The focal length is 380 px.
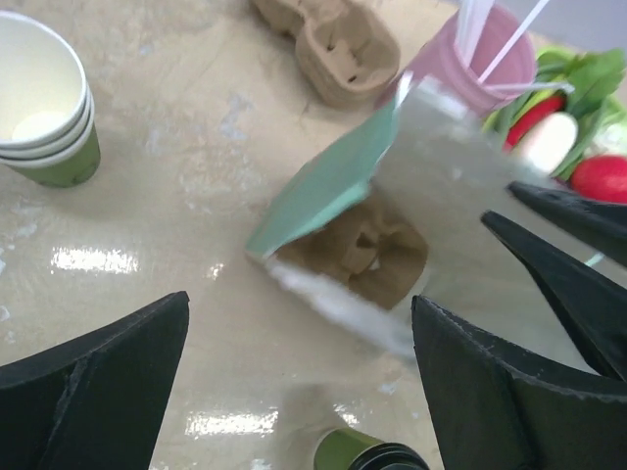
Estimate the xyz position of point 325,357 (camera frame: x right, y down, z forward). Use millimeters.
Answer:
(7, 131, 419)

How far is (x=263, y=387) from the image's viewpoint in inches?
15.38

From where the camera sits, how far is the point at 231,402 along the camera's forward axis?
37.8 centimetres

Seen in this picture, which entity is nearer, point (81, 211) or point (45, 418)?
point (45, 418)

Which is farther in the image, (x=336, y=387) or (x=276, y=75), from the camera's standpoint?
(x=276, y=75)

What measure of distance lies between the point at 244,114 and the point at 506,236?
35.6 centimetres

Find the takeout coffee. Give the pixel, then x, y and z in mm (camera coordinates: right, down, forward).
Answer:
(367, 452), at (39, 173, 305)

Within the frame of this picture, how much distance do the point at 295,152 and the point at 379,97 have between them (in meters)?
0.143

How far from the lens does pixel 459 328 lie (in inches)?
4.09

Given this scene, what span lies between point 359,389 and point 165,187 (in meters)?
0.302

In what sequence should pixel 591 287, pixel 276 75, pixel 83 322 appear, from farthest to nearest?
pixel 276 75 > pixel 83 322 > pixel 591 287

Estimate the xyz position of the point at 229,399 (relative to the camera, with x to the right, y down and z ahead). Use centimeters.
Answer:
(-9.0, 16.1, 37.8)

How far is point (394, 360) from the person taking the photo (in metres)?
0.445

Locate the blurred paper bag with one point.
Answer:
(323, 186)

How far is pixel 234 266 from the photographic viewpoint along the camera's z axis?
402 millimetres

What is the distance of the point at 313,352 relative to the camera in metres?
0.415

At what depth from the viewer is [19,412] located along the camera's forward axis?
0.207 ft

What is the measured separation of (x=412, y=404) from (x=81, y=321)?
1.187ft

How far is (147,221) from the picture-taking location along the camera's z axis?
381 millimetres
